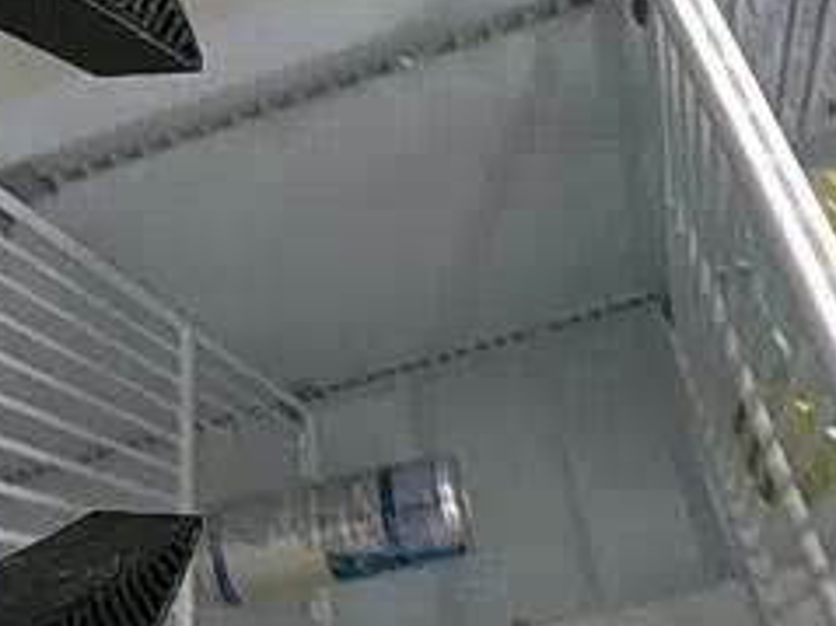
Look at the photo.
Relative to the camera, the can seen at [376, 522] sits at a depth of 36.5 cm.
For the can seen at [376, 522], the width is 4.7 cm.
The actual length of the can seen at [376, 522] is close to 13.0 cm.
